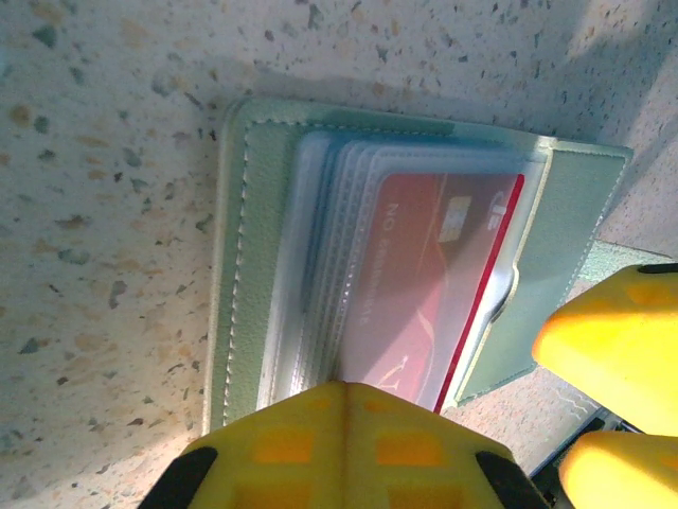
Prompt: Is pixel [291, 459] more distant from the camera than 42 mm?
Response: yes

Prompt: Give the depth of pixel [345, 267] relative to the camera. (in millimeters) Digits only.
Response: 78

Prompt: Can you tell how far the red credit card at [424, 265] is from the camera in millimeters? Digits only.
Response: 93

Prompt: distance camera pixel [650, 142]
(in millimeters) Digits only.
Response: 201

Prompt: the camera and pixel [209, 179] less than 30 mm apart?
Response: no

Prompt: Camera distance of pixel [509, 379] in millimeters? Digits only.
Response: 178

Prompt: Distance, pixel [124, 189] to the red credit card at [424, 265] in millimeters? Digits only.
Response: 62

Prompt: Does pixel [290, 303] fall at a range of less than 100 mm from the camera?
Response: yes

